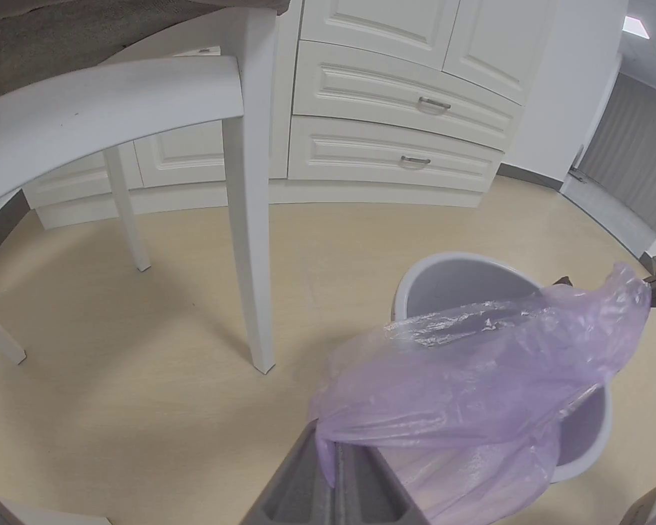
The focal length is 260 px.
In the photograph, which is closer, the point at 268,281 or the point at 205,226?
the point at 268,281

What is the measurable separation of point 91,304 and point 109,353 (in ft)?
0.472

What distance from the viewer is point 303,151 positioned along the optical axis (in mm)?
686

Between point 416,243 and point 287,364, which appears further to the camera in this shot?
point 416,243

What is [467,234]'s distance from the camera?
813 millimetres

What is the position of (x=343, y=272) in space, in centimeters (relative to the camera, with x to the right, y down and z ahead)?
(3.4, 2.2, 57.5)

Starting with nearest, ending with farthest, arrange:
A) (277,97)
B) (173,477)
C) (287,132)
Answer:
(173,477) → (277,97) → (287,132)

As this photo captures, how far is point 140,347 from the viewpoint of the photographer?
0.363 m

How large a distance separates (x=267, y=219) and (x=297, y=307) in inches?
11.33

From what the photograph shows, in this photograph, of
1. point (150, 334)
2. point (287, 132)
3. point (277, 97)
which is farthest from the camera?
point (287, 132)

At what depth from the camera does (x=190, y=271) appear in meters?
0.519

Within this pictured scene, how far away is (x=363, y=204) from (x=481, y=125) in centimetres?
48.8

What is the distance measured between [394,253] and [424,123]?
409mm

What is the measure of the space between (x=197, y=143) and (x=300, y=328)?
1.725ft

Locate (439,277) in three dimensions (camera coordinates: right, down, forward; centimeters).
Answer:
(11.9, 1.5, 26.2)

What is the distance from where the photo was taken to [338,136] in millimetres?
680

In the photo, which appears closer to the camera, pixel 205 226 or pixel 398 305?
pixel 398 305

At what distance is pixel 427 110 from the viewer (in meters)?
0.674

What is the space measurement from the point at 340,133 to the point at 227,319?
1.819 ft

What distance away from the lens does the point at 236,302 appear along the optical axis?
469 mm

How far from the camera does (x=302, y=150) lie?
684mm

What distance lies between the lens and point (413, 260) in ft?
2.144

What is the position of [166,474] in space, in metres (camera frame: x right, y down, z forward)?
(-0.210, 0.265, 0.232)
